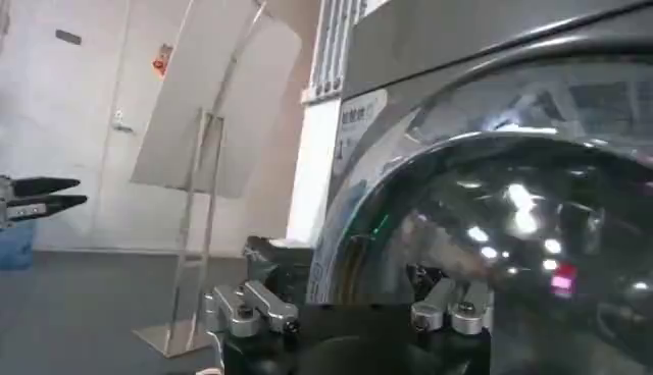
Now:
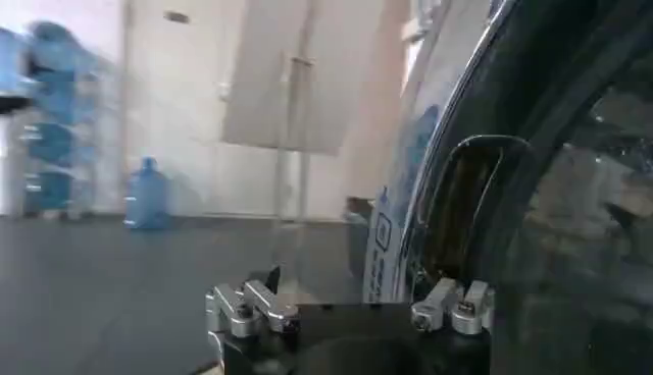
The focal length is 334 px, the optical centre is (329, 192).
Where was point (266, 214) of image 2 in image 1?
[160, 249]
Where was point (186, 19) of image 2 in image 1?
[78, 41]
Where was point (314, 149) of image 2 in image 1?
[221, 191]
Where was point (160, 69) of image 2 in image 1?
[40, 87]
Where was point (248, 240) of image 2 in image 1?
[137, 277]
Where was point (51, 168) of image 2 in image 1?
out of view
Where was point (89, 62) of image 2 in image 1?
out of view
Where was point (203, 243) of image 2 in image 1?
[84, 281]
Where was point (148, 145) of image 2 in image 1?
[13, 168]
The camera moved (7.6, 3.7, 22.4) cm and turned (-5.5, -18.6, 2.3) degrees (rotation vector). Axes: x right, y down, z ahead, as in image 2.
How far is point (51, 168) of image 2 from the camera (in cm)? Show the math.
Match in image 1: out of view, so can't triangulate
Estimated depth: about 237.1 cm
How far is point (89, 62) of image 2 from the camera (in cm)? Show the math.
Match in image 1: out of view, so can't triangulate
Estimated depth: about 246.4 cm
